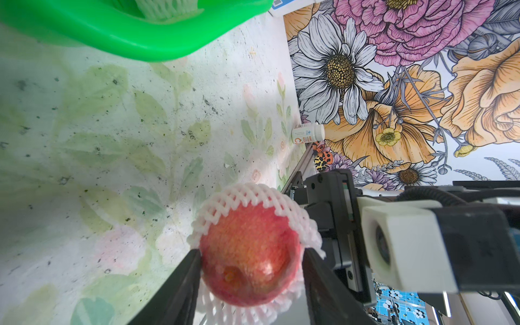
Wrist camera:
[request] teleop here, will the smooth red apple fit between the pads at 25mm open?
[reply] no
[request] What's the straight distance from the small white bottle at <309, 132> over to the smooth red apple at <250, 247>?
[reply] 436mm
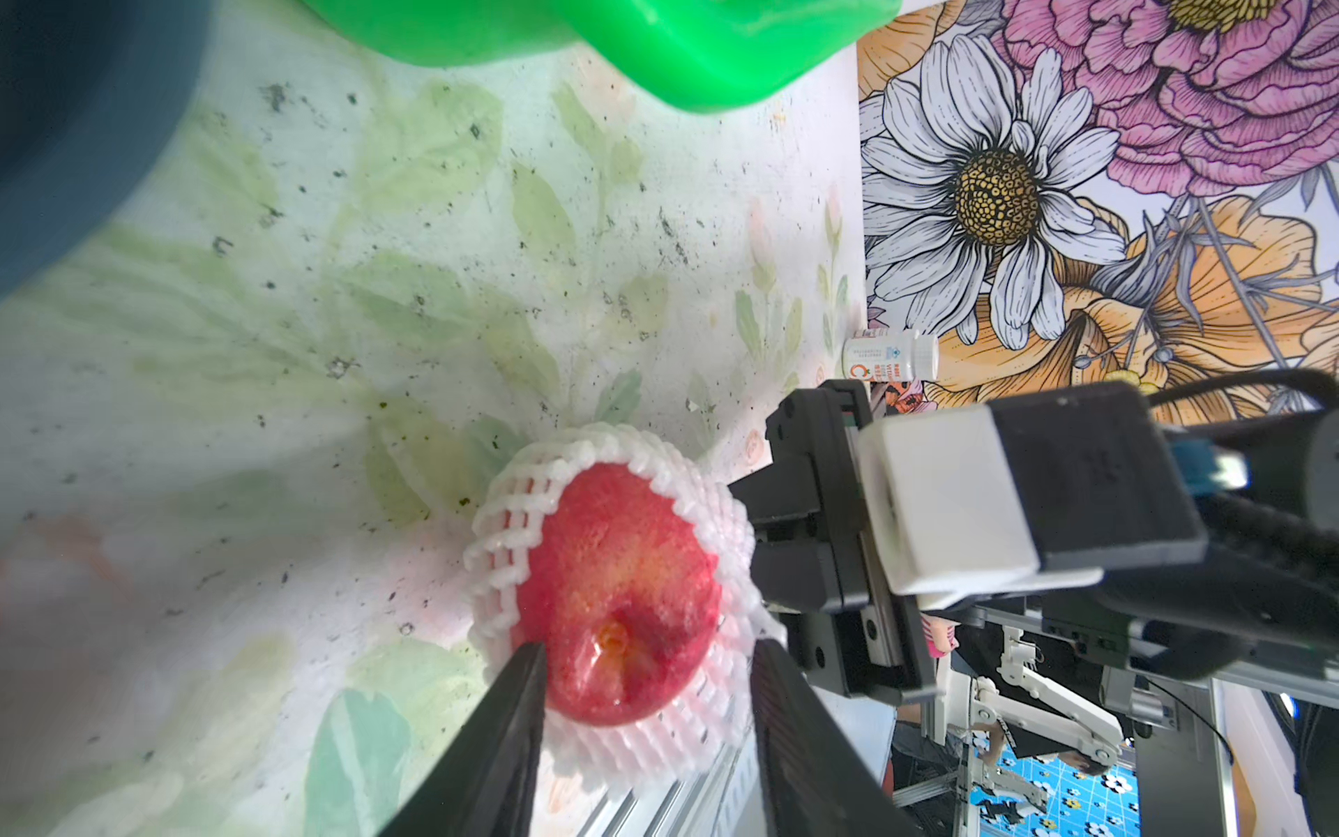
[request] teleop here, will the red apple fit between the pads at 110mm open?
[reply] yes
